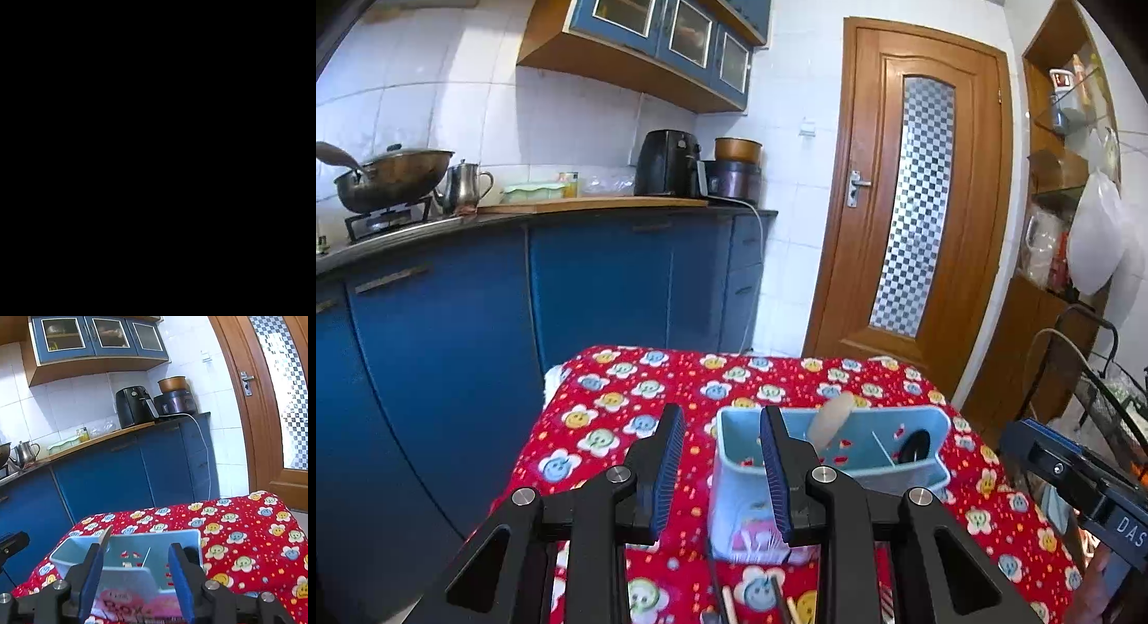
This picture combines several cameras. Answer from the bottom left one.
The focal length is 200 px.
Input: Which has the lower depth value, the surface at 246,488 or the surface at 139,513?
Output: The surface at 139,513 is nearer the lens.
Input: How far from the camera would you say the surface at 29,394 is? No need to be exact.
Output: 1.0 m or so.
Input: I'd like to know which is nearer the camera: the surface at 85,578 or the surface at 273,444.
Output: The surface at 85,578 is nearer.
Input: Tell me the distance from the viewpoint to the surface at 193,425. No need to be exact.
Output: Depth: 1.4 m.
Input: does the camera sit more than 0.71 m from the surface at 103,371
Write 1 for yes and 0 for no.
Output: 1
